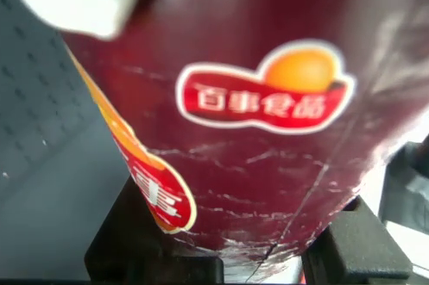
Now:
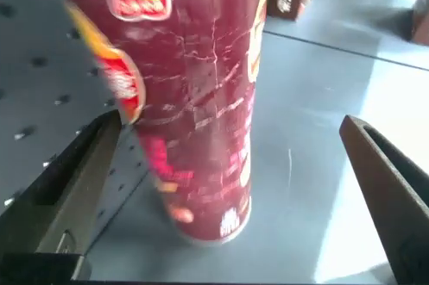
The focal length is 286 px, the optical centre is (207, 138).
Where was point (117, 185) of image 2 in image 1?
[80, 114]
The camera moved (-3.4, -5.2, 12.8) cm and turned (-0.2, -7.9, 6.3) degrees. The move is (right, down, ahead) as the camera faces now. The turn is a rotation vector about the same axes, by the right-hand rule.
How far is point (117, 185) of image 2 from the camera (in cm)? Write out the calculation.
In image 1: (80, 114)
Lens distortion: small
With the camera's turn undone = (80, 114) rotated by (0.2, 7.9, -6.3) degrees = (123, 125)
Shift in y = 125 − 185 = -60 px
Pixels from centre = 125 − 138 = -13 px
Depth = (focal length × move down − pixels from centre × move ahead) / shift = (286 × (-5.2) − (-13) × 12.8) / (-60) = (-1487.2 − (-166.4)) / (-60) = -1320.8 / (-60) = 22.0 cm
